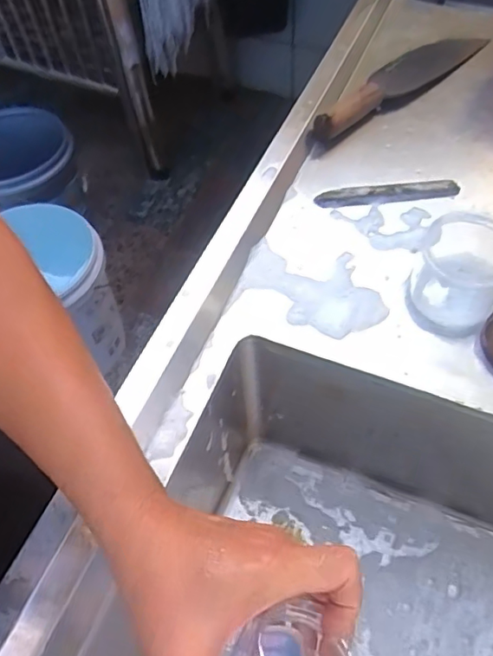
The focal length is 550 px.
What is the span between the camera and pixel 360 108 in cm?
71.3

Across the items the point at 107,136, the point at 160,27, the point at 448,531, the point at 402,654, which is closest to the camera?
the point at 402,654

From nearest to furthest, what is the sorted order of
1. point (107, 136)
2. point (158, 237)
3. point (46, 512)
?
point (46, 512) → point (158, 237) → point (107, 136)

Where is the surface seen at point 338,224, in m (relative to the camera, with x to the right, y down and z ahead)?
(0.108, -0.123, 0.641)

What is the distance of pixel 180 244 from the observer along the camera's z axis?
1.66 meters

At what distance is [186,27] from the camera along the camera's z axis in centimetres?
138.5

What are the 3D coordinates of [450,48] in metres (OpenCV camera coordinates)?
(0.311, -0.427, 0.816)

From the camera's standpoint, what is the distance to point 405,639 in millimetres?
639

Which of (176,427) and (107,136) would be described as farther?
(107,136)

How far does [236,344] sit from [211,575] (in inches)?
11.28

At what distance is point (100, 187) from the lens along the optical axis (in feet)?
6.19

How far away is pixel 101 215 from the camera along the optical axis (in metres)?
1.70

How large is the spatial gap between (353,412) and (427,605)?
269 millimetres

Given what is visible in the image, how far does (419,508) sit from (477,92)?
1.953 ft

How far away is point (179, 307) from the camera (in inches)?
21.60

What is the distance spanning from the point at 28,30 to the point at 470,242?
57.33 inches

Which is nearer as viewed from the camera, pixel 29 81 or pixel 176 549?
pixel 176 549

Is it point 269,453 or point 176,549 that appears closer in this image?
point 176,549

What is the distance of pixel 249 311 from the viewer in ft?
1.88

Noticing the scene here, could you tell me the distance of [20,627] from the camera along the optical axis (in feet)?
1.32

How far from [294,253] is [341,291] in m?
0.08

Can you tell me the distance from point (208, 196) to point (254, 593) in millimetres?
1560

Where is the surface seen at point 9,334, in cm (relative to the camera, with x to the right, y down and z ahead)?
(-14.4, 0.4, 33.2)
